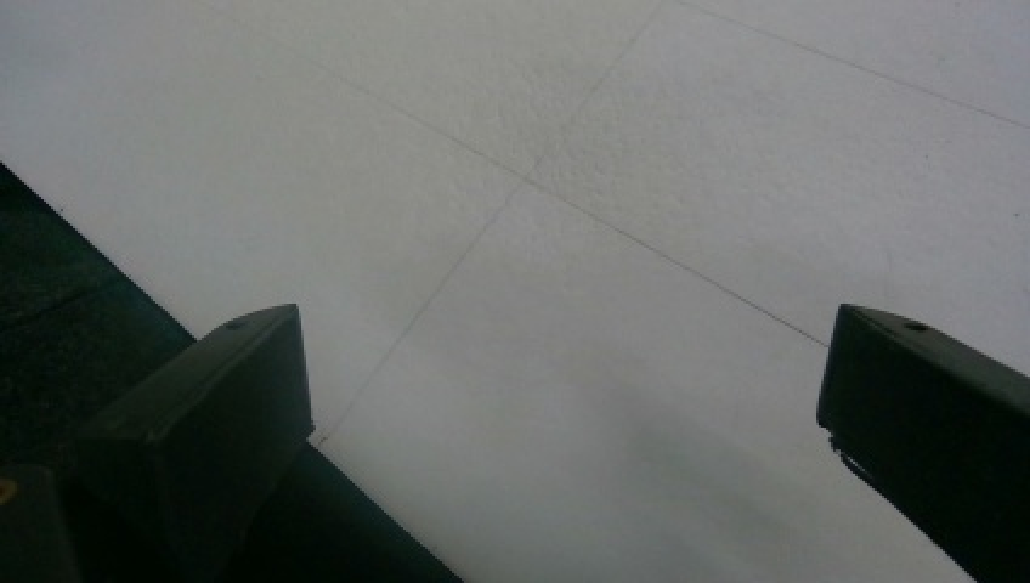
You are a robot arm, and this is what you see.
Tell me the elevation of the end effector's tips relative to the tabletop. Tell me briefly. The drop is 4.7 cm.
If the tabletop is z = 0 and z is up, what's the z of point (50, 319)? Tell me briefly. Its height is 0.0 cm.
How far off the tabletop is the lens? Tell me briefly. It's 15.5 cm up.
